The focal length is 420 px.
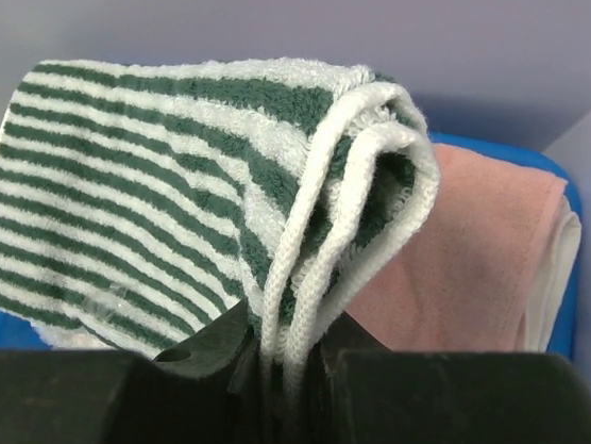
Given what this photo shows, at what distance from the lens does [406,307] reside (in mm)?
290

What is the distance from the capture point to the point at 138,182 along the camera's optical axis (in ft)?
0.653

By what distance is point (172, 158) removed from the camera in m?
0.178

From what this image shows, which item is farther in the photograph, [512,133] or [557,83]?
[512,133]

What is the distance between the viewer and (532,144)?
33.6 cm

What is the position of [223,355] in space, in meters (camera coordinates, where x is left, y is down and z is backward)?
(0.013, 0.023, -0.074)

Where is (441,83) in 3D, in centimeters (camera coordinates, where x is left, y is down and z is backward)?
(-10.0, -9.4, -28.2)

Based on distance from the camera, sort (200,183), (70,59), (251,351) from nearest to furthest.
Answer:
(251,351) → (200,183) → (70,59)

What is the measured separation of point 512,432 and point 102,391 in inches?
1.20

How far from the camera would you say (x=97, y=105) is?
8.63 inches

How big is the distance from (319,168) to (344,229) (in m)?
0.013

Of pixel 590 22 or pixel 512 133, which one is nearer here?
pixel 590 22

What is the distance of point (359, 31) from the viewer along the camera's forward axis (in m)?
0.245

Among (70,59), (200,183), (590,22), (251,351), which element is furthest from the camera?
(70,59)

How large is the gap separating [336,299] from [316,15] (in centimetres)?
20.1

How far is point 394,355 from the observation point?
33 mm

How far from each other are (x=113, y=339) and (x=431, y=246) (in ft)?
0.668

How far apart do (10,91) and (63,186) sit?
0.760ft

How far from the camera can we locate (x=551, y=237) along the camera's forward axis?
0.830 feet

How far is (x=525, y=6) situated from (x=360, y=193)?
0.200 meters

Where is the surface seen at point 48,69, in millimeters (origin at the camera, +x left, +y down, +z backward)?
(141, -87, -241)

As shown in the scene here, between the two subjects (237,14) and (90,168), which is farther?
(237,14)

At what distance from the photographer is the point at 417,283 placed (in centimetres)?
29.0
